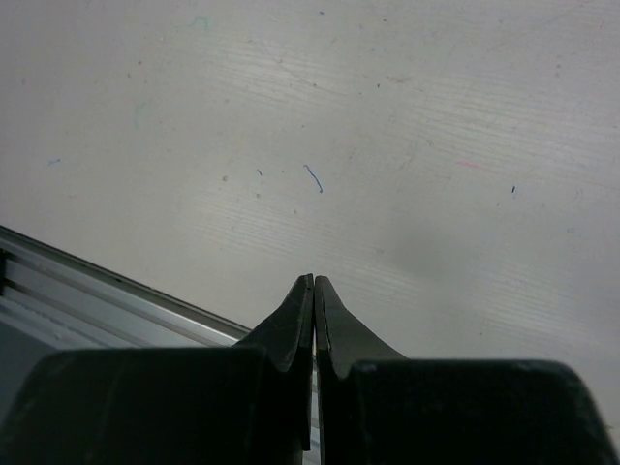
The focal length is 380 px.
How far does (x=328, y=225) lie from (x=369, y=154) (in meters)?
0.059

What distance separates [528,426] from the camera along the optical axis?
3.0 centimetres

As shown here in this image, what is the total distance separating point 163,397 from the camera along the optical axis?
0.031m

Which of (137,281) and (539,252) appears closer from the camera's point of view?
(539,252)

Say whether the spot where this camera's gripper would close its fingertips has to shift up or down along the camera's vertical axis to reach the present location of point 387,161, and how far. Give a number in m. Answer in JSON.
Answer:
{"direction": "up", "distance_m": 0.072}

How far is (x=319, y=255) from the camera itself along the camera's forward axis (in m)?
0.290

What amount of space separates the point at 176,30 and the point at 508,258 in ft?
0.989

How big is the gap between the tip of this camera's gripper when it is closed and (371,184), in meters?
0.140

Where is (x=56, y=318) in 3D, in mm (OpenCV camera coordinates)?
(-263, 80, 380)

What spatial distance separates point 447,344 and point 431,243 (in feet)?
0.241

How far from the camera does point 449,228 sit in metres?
0.259

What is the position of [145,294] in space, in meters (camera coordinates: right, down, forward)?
(-0.157, 0.050, 0.345)

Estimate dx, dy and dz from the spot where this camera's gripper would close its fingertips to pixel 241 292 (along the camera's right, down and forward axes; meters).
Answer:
(-0.062, 0.026, 0.166)

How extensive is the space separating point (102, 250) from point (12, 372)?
198 mm

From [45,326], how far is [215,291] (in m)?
0.207

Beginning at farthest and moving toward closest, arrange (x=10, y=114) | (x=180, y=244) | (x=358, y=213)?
1. (x=10, y=114)
2. (x=180, y=244)
3. (x=358, y=213)

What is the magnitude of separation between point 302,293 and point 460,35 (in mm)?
212

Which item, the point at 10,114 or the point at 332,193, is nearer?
the point at 332,193

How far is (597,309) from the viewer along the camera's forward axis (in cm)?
23.9

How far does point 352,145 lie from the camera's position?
0.271 m

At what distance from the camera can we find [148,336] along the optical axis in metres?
0.349

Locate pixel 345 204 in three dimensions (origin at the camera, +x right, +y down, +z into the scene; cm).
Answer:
(2.0, -2.5, 27.9)

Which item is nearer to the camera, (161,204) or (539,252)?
(539,252)

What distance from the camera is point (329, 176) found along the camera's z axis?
0.916 feet

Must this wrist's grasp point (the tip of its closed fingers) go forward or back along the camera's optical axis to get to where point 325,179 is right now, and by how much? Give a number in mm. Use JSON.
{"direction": "forward", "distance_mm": 131}

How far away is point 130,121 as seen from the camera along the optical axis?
0.325m

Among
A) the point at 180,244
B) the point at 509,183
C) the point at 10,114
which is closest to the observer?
the point at 509,183
